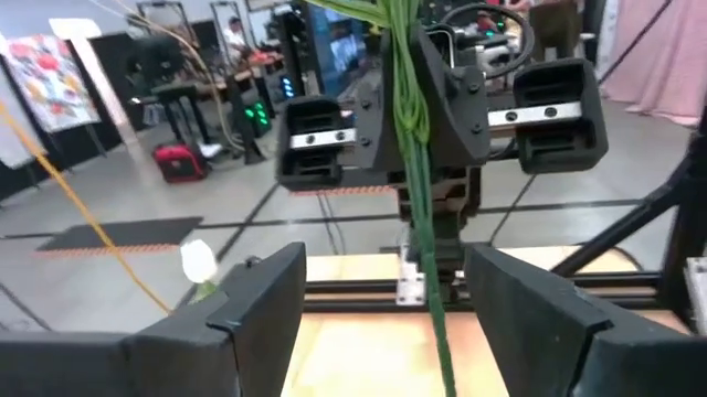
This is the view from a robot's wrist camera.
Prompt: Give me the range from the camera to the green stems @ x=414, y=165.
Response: Its depth is about 16.7 centimetres.

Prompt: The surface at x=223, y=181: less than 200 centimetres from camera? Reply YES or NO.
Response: NO.

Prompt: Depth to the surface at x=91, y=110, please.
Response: Estimated at 539.6 centimetres.

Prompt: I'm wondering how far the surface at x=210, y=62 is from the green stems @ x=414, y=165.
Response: Roughly 515.3 centimetres in a straight line.

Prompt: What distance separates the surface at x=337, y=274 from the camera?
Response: Close to 79.1 centimetres.

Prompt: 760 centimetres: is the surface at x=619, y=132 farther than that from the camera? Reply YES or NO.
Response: NO.

